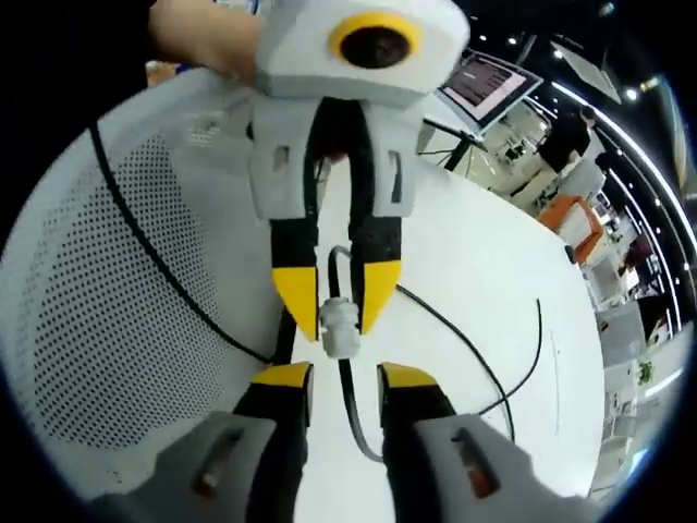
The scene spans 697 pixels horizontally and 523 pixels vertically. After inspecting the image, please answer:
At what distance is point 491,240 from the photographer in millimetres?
457

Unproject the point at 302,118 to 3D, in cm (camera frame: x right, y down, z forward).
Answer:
(-2.0, -6.4, 8.4)

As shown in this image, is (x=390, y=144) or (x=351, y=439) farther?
(x=351, y=439)

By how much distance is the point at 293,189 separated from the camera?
0.093 metres

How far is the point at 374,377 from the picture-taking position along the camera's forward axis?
240mm

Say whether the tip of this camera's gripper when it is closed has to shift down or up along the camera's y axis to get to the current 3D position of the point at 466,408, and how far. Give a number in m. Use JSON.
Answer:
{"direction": "down", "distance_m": 0.137}

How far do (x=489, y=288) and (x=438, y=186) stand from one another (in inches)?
10.51

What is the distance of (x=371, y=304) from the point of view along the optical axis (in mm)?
118

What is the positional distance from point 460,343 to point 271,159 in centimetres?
32.7

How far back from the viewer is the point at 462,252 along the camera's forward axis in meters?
0.398

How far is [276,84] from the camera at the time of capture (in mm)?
66

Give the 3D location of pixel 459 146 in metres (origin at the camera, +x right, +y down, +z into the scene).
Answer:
(0.344, -0.365, 0.588)

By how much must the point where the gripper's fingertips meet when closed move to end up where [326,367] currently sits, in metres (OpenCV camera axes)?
(-0.028, 0.051, 0.107)

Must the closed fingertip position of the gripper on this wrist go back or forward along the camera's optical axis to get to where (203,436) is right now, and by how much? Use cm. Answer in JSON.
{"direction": "back", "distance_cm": 8.4}

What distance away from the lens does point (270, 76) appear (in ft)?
0.199

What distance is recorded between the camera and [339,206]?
36.3cm

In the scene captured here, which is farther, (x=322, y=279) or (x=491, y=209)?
(x=491, y=209)

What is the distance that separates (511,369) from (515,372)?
0.58 inches

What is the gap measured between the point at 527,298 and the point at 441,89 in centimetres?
67.7

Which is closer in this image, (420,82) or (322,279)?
(420,82)

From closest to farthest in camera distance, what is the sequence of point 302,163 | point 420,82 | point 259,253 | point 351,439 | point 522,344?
point 420,82, point 302,163, point 351,439, point 259,253, point 522,344

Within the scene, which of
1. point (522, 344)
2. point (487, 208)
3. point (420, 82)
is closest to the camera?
point (420, 82)

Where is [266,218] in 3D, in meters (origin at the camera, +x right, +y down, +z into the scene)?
(-0.036, -0.020, 0.094)

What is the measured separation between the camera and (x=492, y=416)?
0.786 feet

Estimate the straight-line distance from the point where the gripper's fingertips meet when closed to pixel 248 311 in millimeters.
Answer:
163

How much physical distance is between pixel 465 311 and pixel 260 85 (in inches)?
14.66

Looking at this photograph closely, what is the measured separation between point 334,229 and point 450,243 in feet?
0.722
